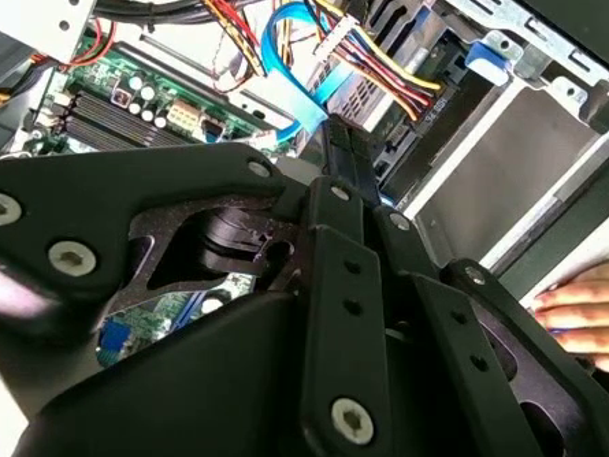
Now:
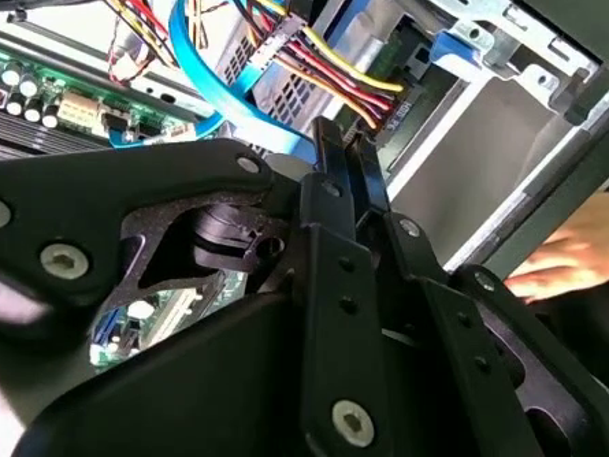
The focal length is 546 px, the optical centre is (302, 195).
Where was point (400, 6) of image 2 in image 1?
[444, 22]
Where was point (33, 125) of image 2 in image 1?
[147, 124]
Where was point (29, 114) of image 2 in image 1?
[145, 114]
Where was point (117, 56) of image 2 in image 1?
[220, 73]
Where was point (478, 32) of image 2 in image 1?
[507, 43]
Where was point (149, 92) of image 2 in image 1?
[244, 107]
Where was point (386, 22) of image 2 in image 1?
[433, 35]
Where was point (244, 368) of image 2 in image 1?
on the gripper
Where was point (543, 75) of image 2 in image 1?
[572, 88]
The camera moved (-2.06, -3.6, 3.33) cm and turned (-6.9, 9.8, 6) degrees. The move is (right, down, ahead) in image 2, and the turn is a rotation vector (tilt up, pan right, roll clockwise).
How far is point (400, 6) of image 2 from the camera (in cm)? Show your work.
In image 1: (444, 22)
Lens distortion: small
Corrected for the turn = (444, 22) rotated by (6.9, -9.8, -6) degrees = (330, -57)
Shift in x = 330 - 400 = -70 px
Pixels from centre = 330 - 302 = 28 px
Depth = (focal length × move right - pixels from centre × move ahead) / shift = (546 × (-2.06) - 28 × 3.33) / (-70) = (-1124.76 - 93.24) / (-70) = -1218 / (-70) = 17.4 cm
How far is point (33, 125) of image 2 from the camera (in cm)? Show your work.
In image 1: (147, 124)
Lens distortion: small
Corrected for the turn = (147, 124) rotated by (6.9, -9.8, -6) degrees = (24, 72)
Shift in y = 72 - 125 = -53 px
Pixels from centre = 72 - 195 = -123 px
Depth = (focal length × move down - pixels from centre × move ahead) / shift = (546 × (-3.6) - (-123) × 3.33) / (-53) = (-1965.6 - (-409.59)) / (-53) = -1556.01 / (-53) = 29.4 cm
